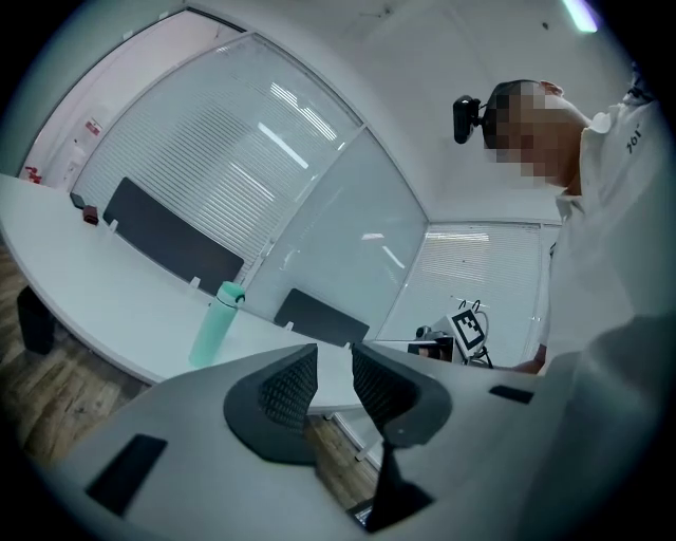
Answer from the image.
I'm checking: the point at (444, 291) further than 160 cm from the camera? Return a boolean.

False

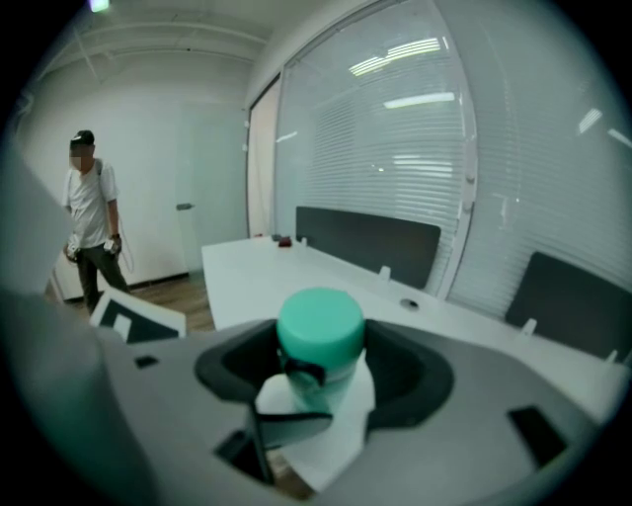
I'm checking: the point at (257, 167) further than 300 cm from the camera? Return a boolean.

False

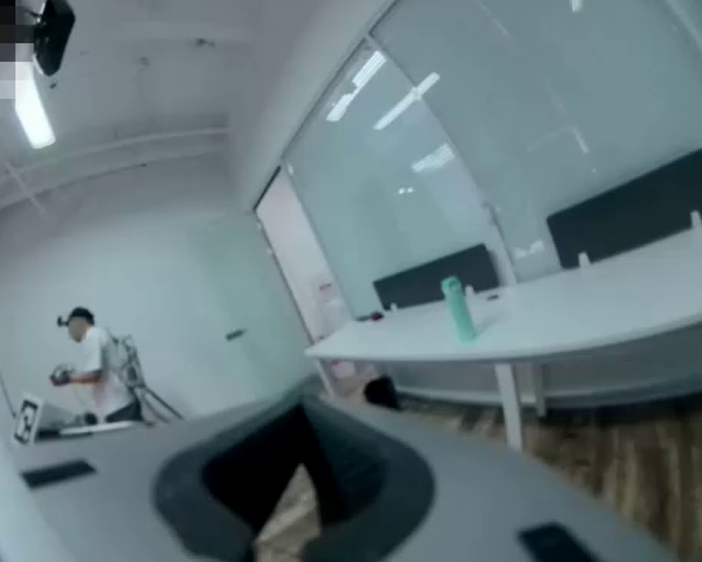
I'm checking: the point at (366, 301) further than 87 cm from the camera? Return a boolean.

True

